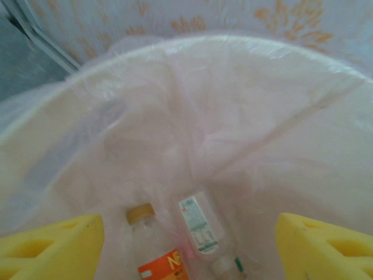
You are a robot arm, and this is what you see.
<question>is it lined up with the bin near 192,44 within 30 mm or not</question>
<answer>no</answer>
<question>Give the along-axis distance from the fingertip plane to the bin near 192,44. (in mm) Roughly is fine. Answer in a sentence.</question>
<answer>The axial distance from the jaws to the bin near 192,44 is 61 mm.</answer>
